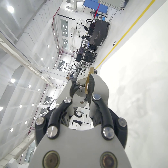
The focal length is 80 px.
### Depth to the surface at (39, 109), please.
About 5.80 metres from the camera.

### nearer the camera? the surface at (42, 133) or the surface at (16, 40)
The surface at (42, 133), by the look of it.

### Give me the range from the camera to the surface at (17, 13).
Roughly 2.42 metres from the viewpoint.

### What's the camera depth reading for the surface at (33, 110)?
Roughly 5.17 metres from the viewpoint.

### Find the depth of the surface at (135, 25).
I'd say 1.48 metres.

